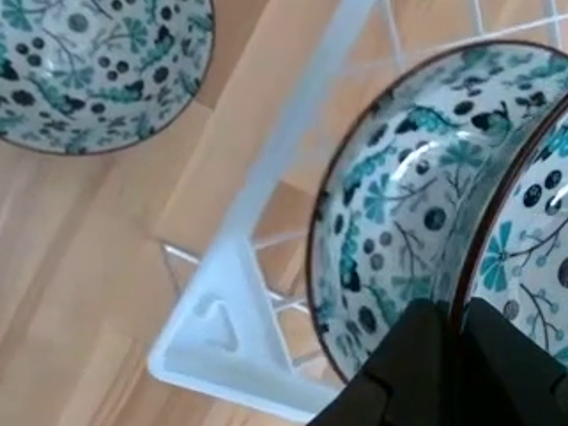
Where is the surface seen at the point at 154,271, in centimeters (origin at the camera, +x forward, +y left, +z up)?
(34.9, 7.2, -3.4)

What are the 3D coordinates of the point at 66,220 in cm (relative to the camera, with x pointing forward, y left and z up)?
(33.4, 11.4, -0.4)

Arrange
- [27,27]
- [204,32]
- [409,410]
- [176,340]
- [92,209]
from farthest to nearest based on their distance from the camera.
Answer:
[92,209] > [27,27] > [204,32] > [176,340] > [409,410]

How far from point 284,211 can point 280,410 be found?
0.17 meters

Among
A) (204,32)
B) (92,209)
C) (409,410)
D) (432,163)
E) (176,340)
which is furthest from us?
(92,209)

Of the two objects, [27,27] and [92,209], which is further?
[92,209]

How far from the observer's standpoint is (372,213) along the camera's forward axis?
14.0 cm

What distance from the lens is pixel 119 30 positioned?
31.3cm

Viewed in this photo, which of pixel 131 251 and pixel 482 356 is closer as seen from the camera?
pixel 482 356

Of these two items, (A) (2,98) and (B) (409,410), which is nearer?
(B) (409,410)

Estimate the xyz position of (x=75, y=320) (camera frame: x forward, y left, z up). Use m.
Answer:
(0.344, 0.113, -0.060)

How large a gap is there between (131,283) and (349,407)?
29.8 centimetres

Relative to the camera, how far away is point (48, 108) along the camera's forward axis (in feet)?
0.98

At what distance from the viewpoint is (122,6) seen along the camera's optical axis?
31.0 cm

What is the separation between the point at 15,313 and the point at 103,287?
4.5 centimetres

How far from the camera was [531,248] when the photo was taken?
0.14 m

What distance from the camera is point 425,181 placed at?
0.13 m

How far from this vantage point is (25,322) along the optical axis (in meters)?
0.34

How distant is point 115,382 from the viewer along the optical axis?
0.35 metres

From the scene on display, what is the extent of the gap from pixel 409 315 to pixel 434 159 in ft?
0.17

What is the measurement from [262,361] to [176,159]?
6.47 inches

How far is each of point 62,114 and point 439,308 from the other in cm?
25.0

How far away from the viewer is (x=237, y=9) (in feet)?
1.10
